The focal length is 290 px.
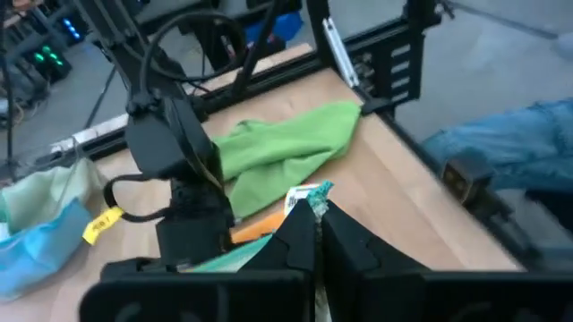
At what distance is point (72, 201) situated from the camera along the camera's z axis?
47.6 centimetres

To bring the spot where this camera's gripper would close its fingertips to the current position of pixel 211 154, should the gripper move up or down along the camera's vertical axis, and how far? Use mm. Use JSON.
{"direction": "up", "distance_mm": 28}

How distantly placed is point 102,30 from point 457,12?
9.162 ft

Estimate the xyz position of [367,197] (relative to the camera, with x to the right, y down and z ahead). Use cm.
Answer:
(10.6, 4.6, 39.1)

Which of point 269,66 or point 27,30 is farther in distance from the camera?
point 27,30

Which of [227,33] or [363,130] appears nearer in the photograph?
[363,130]

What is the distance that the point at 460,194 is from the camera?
335 millimetres

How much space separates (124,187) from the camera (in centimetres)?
56.0

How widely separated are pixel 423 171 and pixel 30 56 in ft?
15.783

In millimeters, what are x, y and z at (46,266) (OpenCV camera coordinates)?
(-364, 154, 430)

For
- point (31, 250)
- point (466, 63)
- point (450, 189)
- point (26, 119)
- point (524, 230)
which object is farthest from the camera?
point (26, 119)

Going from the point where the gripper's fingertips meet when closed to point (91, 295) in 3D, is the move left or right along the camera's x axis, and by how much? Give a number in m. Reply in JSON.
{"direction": "left", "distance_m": 0.034}

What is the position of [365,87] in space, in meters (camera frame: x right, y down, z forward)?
(0.189, -0.187, 0.711)

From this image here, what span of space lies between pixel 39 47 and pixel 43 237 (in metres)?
4.533

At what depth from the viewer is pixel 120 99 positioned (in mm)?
2964

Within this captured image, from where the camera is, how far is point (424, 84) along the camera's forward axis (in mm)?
1802

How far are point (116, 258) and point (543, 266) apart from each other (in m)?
0.537

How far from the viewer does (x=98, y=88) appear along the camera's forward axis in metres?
3.364

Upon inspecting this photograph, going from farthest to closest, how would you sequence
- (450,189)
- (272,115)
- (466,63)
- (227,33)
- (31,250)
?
(466,63), (227,33), (272,115), (31,250), (450,189)

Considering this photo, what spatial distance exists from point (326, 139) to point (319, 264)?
0.395 meters

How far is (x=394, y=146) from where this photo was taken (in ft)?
1.450

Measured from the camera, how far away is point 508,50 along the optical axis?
1812 millimetres

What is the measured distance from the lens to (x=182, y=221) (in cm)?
26.4

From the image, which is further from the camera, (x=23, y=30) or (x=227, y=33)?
(x=23, y=30)

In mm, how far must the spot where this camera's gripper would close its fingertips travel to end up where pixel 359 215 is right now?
282

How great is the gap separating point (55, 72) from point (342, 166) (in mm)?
4773

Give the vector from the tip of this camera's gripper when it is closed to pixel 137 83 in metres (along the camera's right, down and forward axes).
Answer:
(-0.170, -0.103, 0.194)
